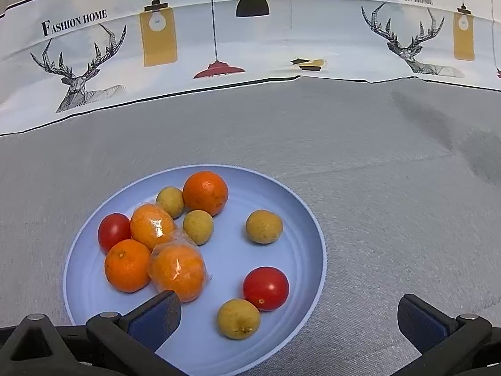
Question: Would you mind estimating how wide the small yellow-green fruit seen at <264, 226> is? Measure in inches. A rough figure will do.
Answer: 1

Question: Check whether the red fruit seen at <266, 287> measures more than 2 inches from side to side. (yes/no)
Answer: no

